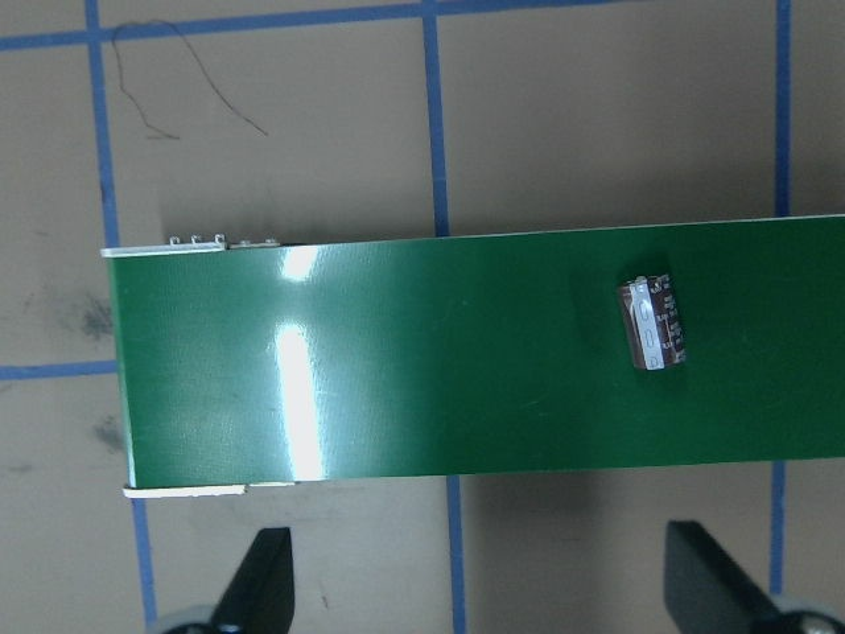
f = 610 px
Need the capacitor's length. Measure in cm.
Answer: The true length of the capacitor, not its pixel size, is 5.6 centimetres.
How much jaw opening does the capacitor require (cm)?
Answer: To grasp the capacitor, the gripper must open about 3.1 centimetres.
